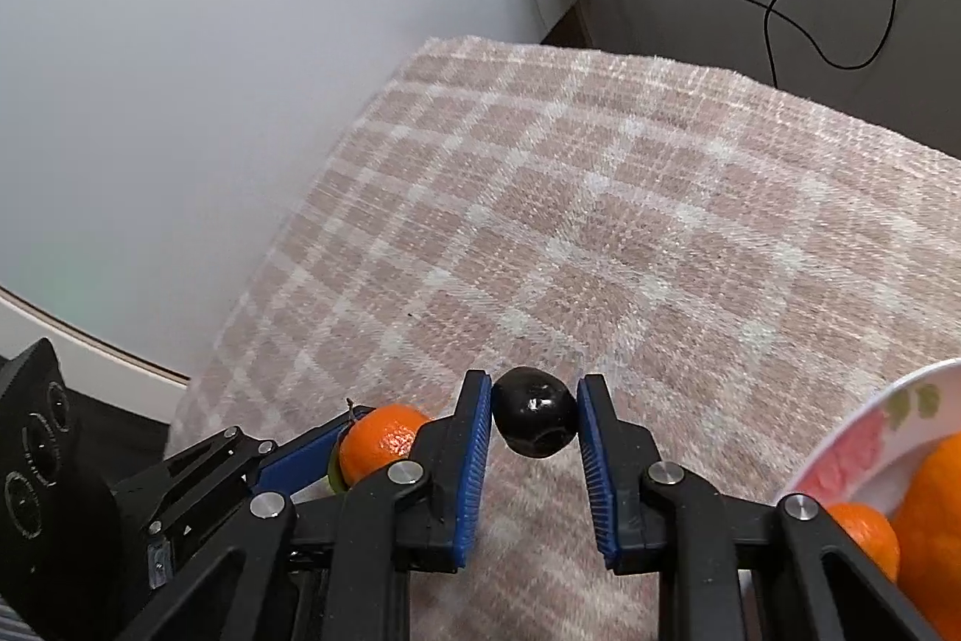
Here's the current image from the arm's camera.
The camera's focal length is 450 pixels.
<question>Which side of the small black round fruit @ (535,412), left or right in the camera view, faces away from the small orange fruit @ (380,436)?</question>
<answer>Right.</answer>
<question>In a horizontally flipped copy of this photo, is the small black round fruit @ (535,412) to the left or right of the small orange fruit @ (380,436)?</question>
<answer>Left.</answer>
